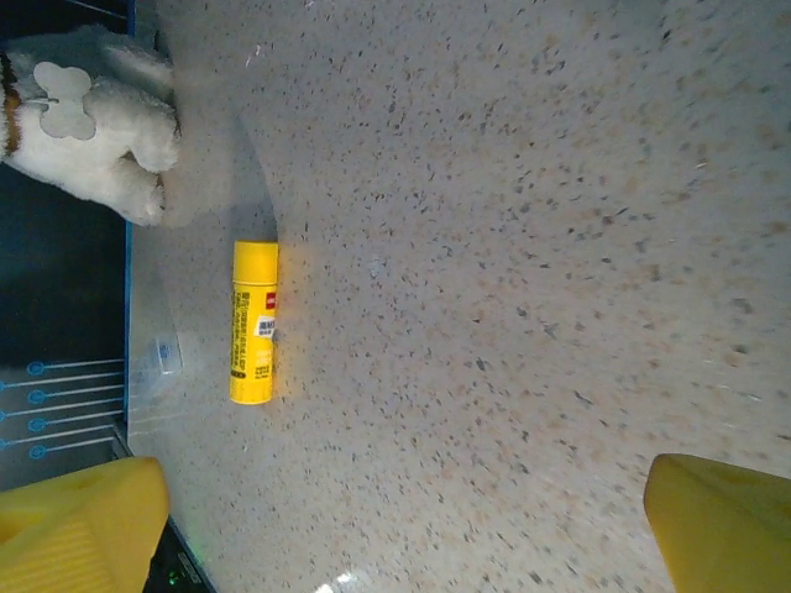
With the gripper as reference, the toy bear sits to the left.
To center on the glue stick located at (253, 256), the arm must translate left.
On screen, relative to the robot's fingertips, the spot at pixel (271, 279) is higher.
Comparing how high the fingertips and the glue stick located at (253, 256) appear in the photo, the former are lower.
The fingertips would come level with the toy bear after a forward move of 0.327 m.
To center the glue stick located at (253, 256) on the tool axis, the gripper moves 0.084 m left and 0.027 m down.
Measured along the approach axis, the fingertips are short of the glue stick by 0.190 m.
